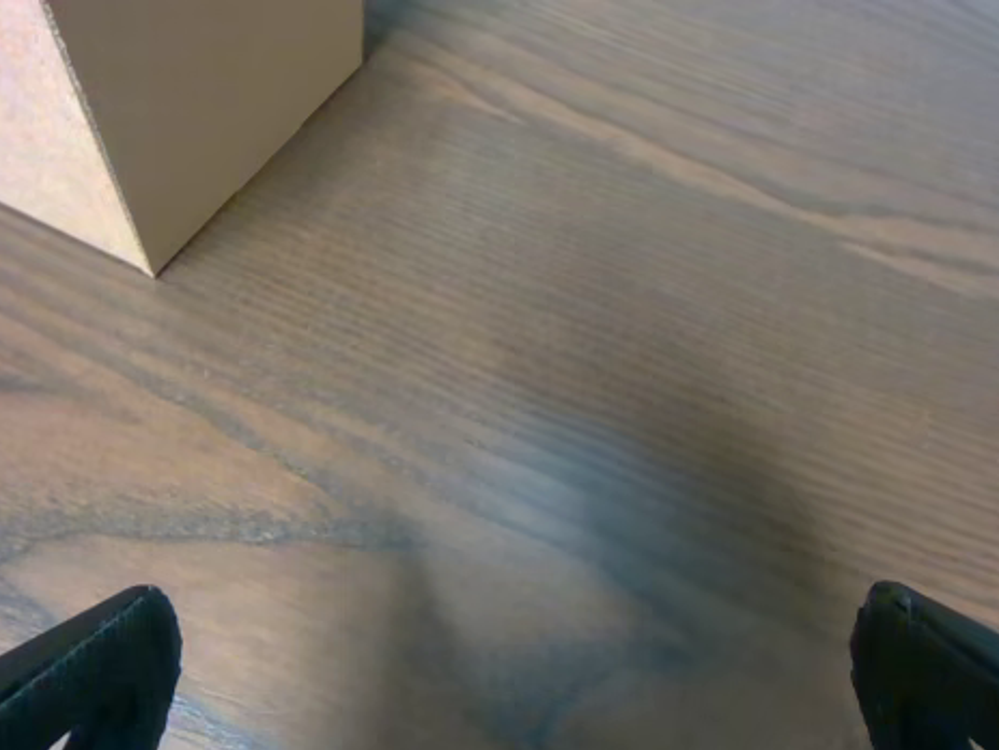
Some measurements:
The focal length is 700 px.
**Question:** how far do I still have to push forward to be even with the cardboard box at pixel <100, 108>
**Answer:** 4.5 inches

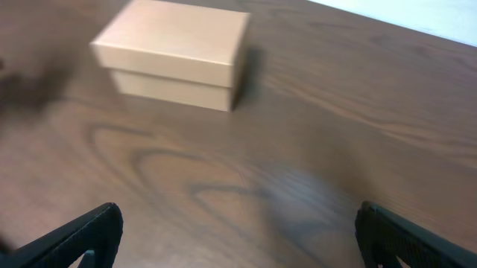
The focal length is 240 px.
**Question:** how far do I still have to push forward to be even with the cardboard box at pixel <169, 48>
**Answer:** 10.7 inches

